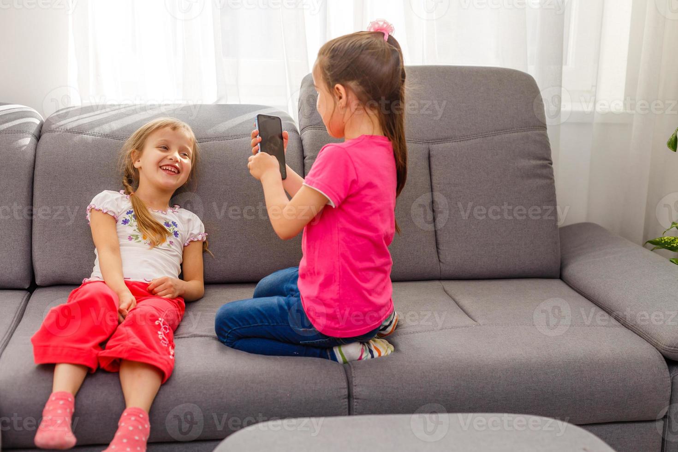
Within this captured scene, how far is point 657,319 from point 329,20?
1.53 metres

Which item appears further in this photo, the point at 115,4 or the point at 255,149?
the point at 115,4

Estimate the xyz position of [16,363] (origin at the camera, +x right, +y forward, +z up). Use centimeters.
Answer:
(-71, 127, -30)

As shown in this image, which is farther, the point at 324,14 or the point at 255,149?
the point at 324,14

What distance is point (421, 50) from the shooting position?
232cm

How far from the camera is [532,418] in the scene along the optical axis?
1.04 metres

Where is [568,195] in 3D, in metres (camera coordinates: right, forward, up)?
(1.02, 2.55, 0.14)

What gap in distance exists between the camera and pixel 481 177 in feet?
6.44

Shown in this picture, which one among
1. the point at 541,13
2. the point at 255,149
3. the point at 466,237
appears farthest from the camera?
the point at 541,13

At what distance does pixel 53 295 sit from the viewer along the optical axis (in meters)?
1.67

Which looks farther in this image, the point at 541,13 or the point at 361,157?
the point at 541,13

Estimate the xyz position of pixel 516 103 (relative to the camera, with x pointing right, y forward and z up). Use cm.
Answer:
(63, 204, 44)

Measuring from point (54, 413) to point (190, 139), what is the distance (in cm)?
92

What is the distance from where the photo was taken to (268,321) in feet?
4.62

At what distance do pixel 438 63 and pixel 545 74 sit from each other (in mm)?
449

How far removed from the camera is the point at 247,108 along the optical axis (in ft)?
6.64

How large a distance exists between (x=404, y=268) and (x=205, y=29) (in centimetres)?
117

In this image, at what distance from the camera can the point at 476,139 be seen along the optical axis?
1.99 meters

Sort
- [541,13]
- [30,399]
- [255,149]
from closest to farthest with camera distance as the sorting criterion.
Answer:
[30,399]
[255,149]
[541,13]

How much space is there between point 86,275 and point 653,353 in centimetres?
158

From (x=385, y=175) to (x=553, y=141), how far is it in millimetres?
1329

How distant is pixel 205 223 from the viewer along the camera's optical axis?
1.82m

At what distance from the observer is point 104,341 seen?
1363 mm
